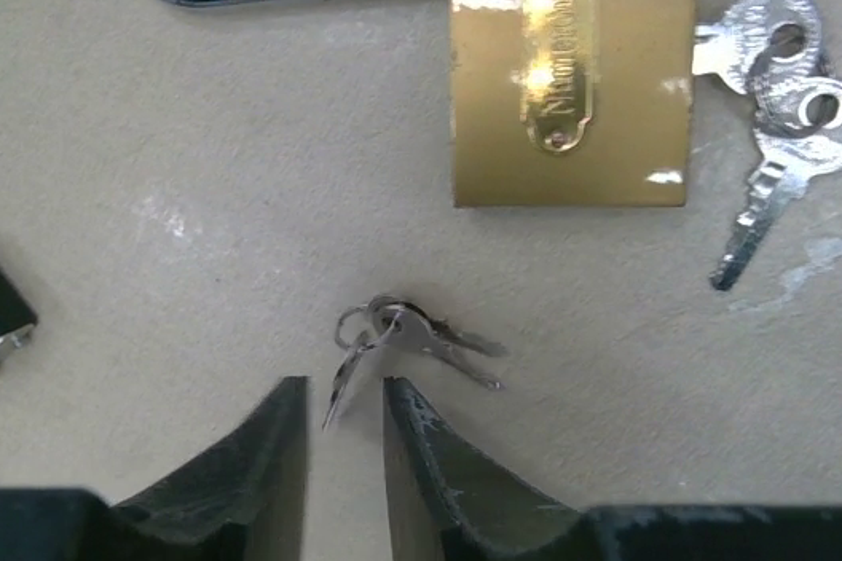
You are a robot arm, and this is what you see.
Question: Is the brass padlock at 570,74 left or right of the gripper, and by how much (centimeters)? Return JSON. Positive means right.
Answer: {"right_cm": 4.3}

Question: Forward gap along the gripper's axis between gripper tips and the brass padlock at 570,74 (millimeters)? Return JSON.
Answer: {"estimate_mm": 35}

